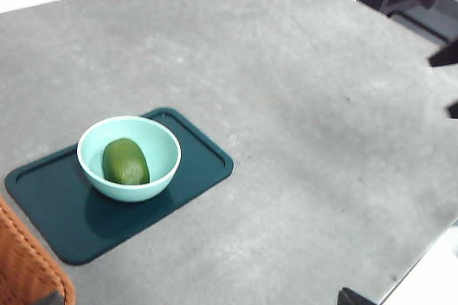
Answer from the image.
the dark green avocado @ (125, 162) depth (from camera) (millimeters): 466
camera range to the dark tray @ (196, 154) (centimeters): 56
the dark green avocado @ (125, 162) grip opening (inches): 2
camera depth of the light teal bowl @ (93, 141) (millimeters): 491
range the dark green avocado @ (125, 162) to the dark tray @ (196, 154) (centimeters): 13
